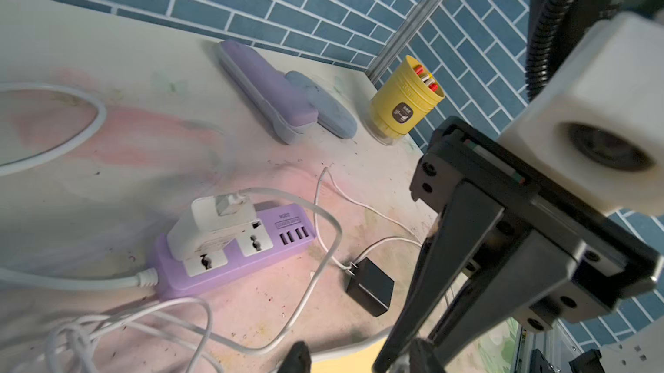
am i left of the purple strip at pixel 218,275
no
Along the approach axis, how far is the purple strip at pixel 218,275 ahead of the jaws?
123 mm
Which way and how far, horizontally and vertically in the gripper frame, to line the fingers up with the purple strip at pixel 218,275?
left 119 mm, then down 91 mm
